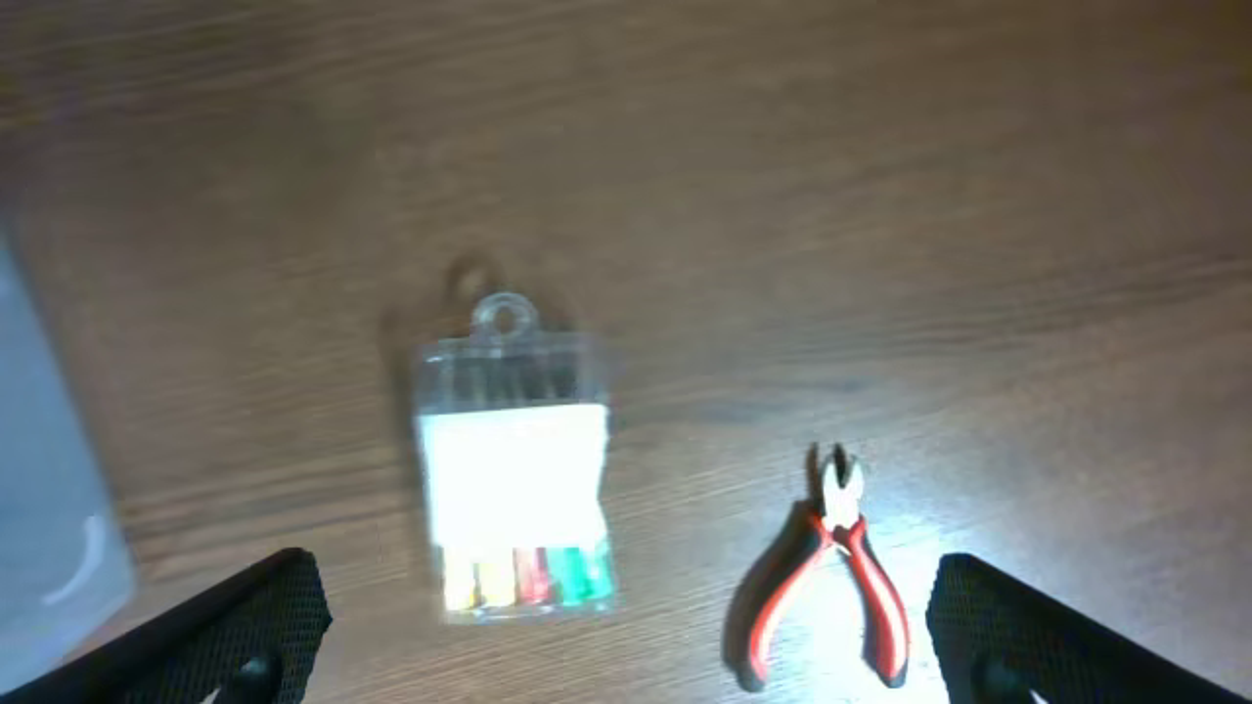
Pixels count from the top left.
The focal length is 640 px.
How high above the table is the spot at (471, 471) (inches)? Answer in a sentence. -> Measured up from the table, the spot at (471, 471) is at 1.2 in.
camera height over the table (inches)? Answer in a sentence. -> The lens's height over the table is 10.3 in.
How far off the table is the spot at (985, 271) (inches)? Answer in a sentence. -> Relative to the table, the height of the spot at (985, 271) is 0.0 in.
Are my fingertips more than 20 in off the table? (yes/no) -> No.
